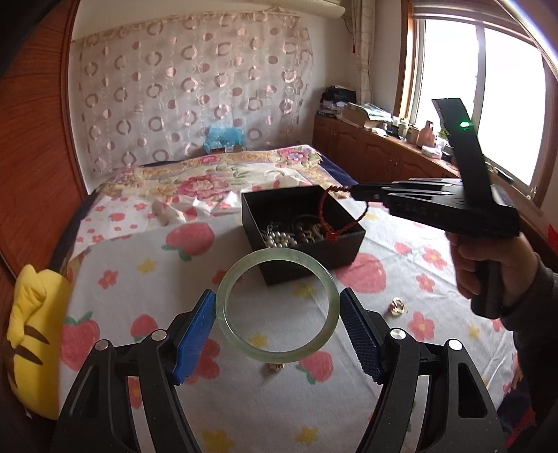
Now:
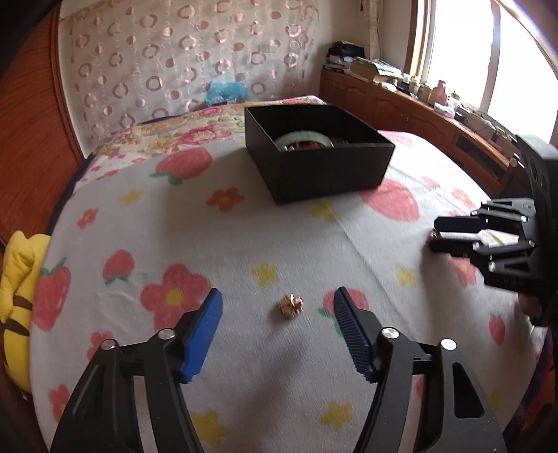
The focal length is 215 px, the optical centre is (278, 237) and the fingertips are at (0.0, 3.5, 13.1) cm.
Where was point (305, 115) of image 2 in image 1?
[293, 197]
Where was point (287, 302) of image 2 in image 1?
[273, 361]
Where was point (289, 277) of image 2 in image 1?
[275, 343]
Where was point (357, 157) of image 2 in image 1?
[331, 249]
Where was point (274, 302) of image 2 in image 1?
[264, 361]
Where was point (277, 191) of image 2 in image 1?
[267, 277]
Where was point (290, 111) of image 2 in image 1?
[279, 195]
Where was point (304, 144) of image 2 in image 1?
[291, 230]
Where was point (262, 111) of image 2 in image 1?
[255, 197]
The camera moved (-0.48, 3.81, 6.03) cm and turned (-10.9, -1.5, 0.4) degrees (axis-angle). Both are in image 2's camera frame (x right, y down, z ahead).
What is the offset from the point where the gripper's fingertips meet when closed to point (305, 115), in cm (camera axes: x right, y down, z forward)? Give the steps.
Same point in image 1: (293, 197)
Lens distortion: too large to triangulate
Depth ≈ 24.8 cm
Right of the camera ≈ 3.5 cm
Down from the camera ≈ -16.0 cm
From the fingertips = (right, down, depth) - fingertips = (3.5, -16.0, 24.8) - (0.0, 3.5, 13.1) = (3.5, -19.5, 11.7) cm
Would the fingertips close on that exact spot? no
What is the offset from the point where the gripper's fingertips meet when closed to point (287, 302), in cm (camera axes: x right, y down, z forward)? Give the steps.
Same point in image 1: (273, 361)
Lens distortion: too large to triangulate
Depth ≈ 13.2 cm
Right of the camera ≈ 0.6 cm
Down from the camera ≈ 4.2 cm
From the fingertips = (right, down, depth) - fingertips = (0.6, 4.2, 13.2) - (0.0, 3.5, 13.1) = (0.6, 0.7, 0.1) cm
Would the fingertips close on that exact spot? yes
